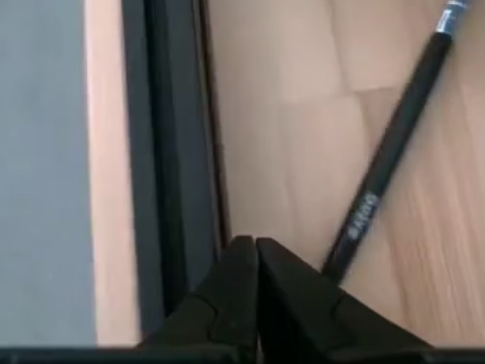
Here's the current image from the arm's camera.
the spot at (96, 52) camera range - 0.119m.
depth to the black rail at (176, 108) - 0.114m.
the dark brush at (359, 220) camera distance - 0.111m.
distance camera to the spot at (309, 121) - 0.121m.
